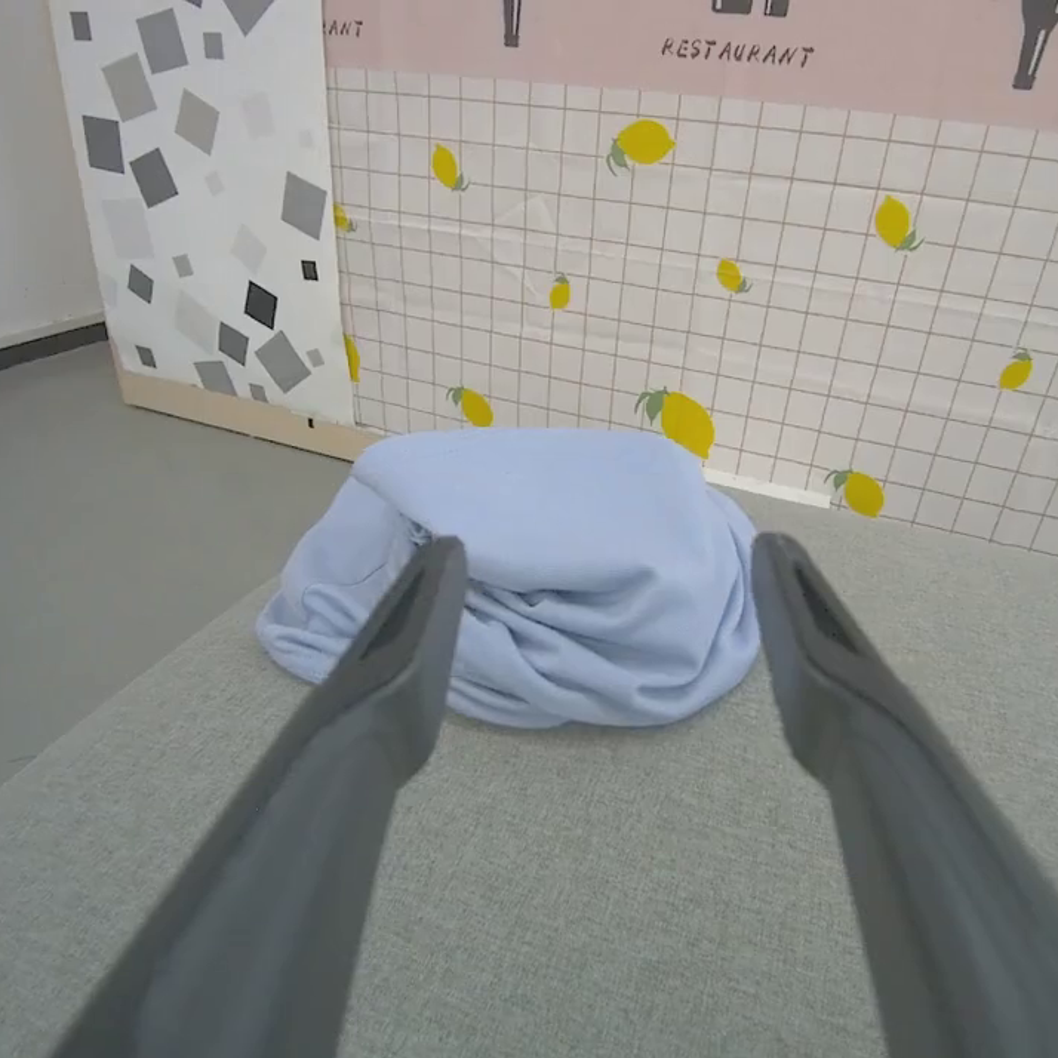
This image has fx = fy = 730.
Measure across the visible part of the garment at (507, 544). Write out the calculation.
Physical size ≈ 13.4 cm
Edges: (507, 430), (507, 725)
Size in the image = 725 - 430 = 295 px
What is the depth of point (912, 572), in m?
0.43
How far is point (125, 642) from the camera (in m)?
0.91
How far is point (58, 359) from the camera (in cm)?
173.0
